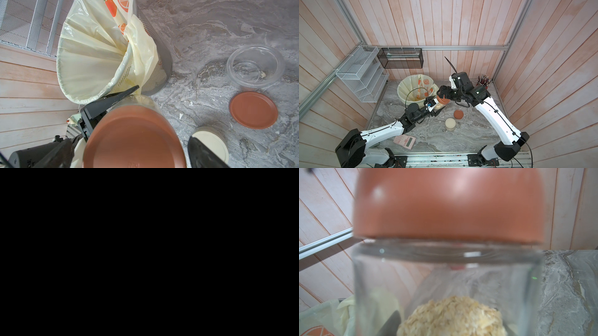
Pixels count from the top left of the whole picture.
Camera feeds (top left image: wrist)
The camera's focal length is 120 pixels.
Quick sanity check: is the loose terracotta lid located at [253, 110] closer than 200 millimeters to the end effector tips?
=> no
